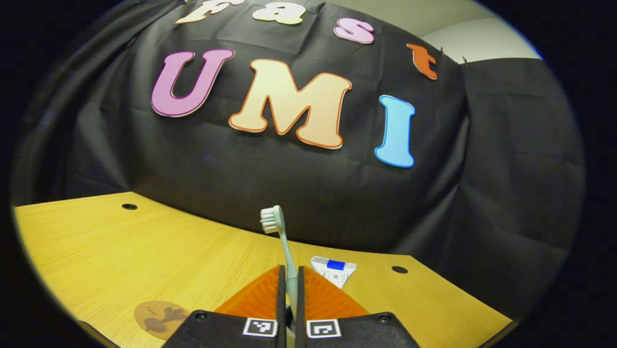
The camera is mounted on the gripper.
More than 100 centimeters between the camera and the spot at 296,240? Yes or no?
No
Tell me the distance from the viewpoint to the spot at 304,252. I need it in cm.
The camera is separated from the spot at 304,252 by 49.0 centimeters.
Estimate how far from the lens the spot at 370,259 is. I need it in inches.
Looking through the camera, the spot at 370,259 is about 19.6 inches away.
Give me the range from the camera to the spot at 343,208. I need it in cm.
The spot at 343,208 has a depth from the camera of 59.4 centimeters.
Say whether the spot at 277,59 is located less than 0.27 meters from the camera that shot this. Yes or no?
No
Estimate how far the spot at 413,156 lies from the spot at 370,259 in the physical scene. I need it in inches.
The distance separating the spot at 370,259 and the spot at 413,156 is roughly 16.7 inches.
